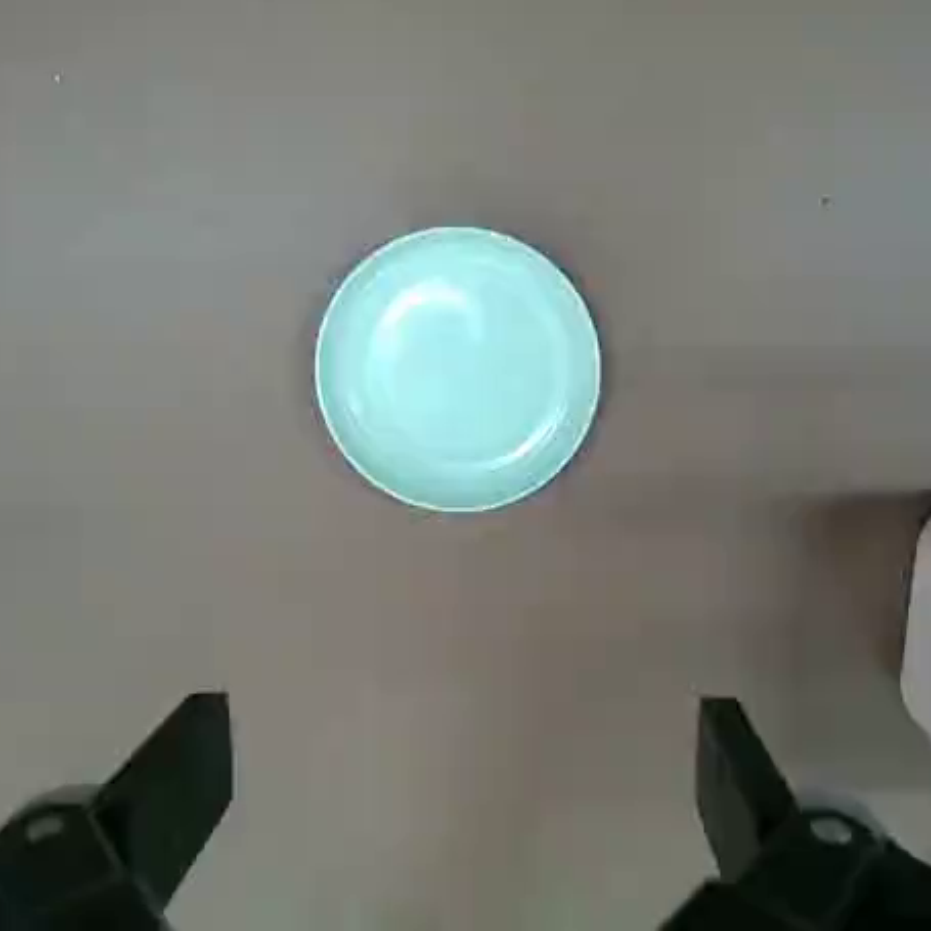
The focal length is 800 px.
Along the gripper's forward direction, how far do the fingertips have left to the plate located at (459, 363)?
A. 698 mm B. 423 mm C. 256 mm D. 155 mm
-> B. 423 mm
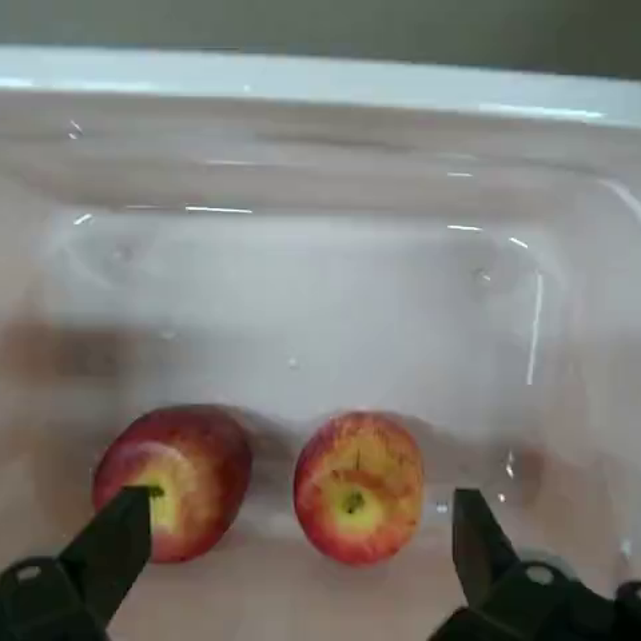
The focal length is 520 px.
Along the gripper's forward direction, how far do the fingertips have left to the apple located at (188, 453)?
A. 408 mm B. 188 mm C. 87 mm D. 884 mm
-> C. 87 mm
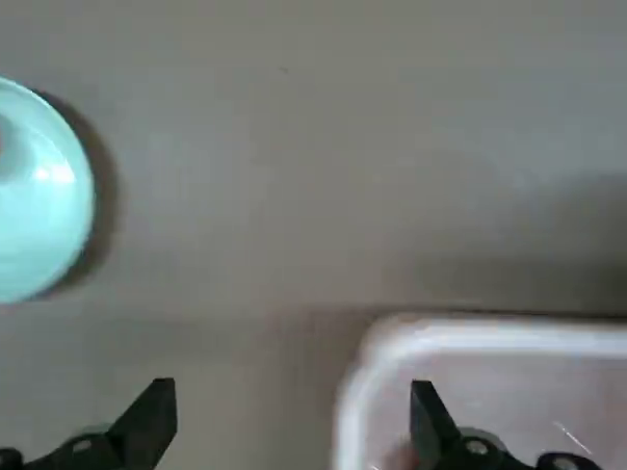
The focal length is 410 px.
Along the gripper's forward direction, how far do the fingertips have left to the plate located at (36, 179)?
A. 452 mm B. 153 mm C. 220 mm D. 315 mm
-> C. 220 mm
